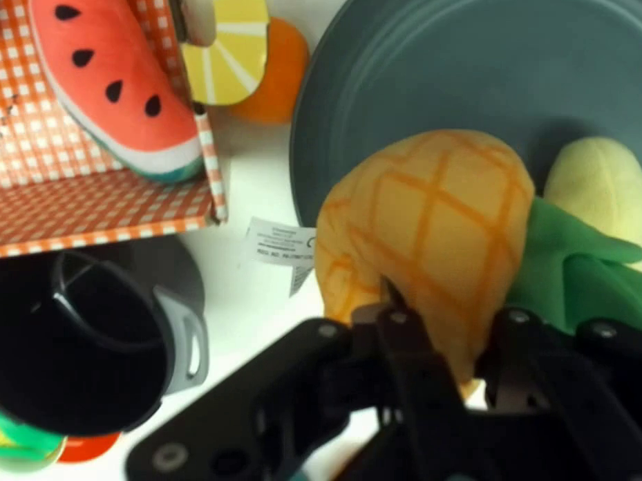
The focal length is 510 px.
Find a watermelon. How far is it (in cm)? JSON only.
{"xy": [112, 88], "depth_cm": 23.8}
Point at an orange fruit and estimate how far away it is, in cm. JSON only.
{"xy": [265, 108], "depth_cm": 25.5}
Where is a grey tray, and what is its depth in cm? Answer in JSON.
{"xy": [548, 63], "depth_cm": 27.4}
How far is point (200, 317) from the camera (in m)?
0.259
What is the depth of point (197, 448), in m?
0.086
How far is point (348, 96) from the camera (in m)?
0.271
